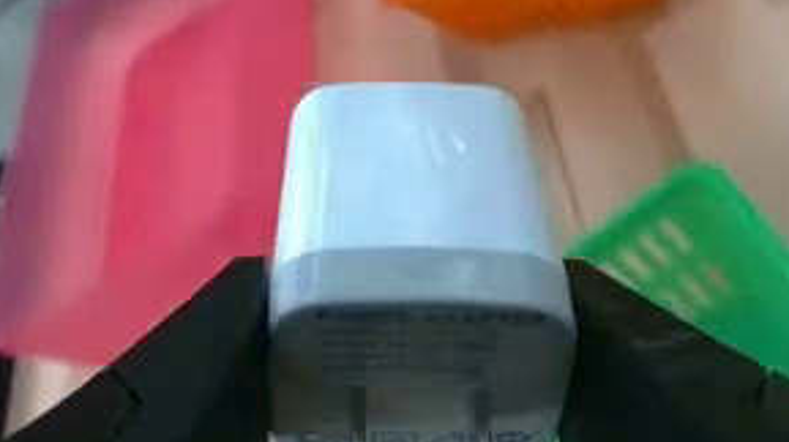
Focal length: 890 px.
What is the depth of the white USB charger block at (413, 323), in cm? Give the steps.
Real span ≈ 3.0 cm
Edges: (266, 323), (574, 323)
Span in the image = 574 - 266 = 308 px
Distance from the camera = focal length * real span / span in the image = 890 * 3.0 / 308 = 8.7 cm
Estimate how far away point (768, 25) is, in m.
0.311
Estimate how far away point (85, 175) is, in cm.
54.4
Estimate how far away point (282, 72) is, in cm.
43.6
